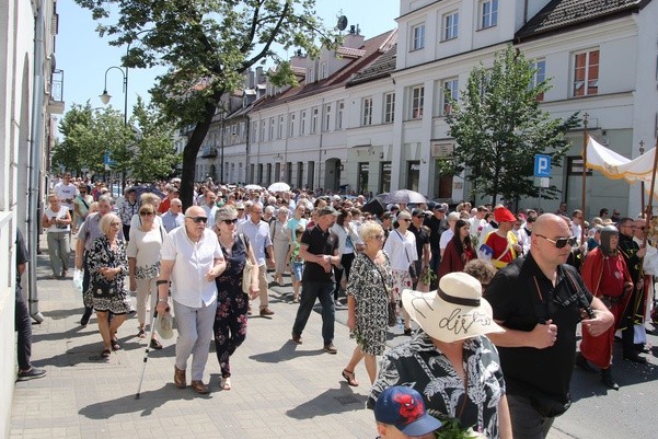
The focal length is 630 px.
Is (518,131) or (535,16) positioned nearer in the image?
(518,131)

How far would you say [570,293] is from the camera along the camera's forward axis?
400 centimetres

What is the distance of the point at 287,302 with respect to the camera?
12.1m

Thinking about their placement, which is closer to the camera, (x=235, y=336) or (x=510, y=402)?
(x=510, y=402)

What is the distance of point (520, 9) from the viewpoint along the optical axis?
968 inches

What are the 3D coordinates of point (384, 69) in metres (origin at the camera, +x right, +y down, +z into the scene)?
(3.14, -8.43, 34.90)

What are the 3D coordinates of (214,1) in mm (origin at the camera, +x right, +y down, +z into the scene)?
(-3042, -5768, 16480)

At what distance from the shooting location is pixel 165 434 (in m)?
5.39

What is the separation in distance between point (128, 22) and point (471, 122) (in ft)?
37.8

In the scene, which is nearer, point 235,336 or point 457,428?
point 457,428

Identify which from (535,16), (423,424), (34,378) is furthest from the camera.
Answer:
(535,16)

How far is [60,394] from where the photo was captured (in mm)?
6204

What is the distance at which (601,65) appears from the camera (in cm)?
2081

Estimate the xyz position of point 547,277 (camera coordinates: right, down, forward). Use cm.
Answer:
(137, 36, 391)

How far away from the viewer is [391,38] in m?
40.3

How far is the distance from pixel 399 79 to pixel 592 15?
12093mm

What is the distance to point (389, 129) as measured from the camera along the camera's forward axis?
33257 mm

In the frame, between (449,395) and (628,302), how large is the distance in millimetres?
6931

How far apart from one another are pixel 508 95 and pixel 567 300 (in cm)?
1793

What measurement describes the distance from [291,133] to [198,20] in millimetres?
30036

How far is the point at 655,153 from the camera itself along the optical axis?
9.71 meters

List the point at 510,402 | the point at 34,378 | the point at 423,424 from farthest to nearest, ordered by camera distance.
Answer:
1. the point at 34,378
2. the point at 510,402
3. the point at 423,424

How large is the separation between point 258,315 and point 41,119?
15.2 ft
